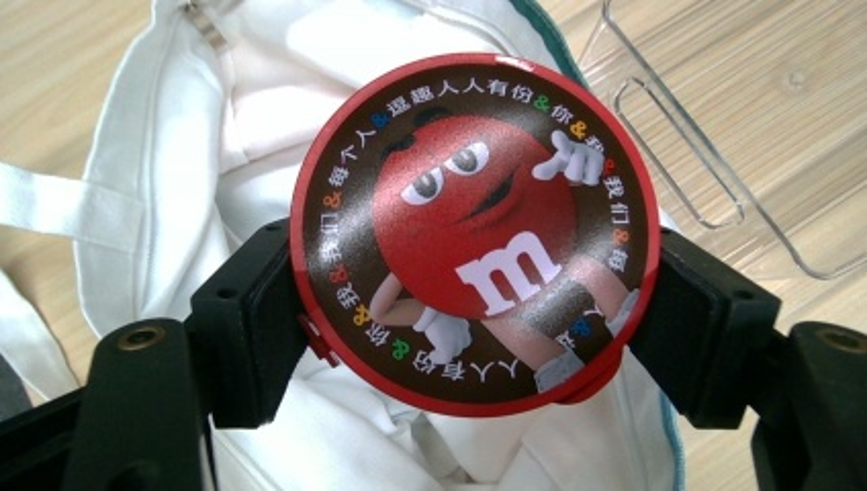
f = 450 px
> Tell me how wide the round red candy tin is.
[a] 2.5 centimeters
[b] 1.5 centimeters
[c] 6.9 centimeters
[d] 4.2 centimeters
c
> Which is the more distant of the round red candy tin and the white tote bag?
[a] the white tote bag
[b] the round red candy tin
a
> How far is the round red candy tin at [473, 230] to the white tote bag at [242, 68]?
[a] 24.7 centimeters
[b] 6.3 centimeters
[c] 12.5 centimeters
a
